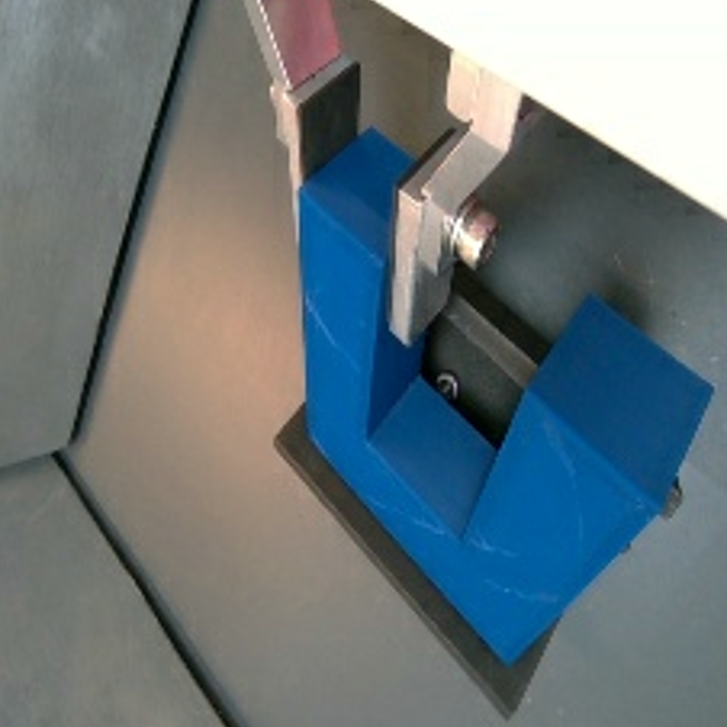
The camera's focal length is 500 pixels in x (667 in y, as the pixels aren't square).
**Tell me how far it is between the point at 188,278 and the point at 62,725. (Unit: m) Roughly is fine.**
0.21 m

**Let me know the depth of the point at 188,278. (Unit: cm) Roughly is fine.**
28 cm

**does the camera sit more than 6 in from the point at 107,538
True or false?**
True

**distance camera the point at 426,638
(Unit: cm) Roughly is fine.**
23 cm

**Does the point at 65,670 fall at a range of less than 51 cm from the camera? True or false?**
True

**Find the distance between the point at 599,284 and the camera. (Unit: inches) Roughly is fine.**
7 in

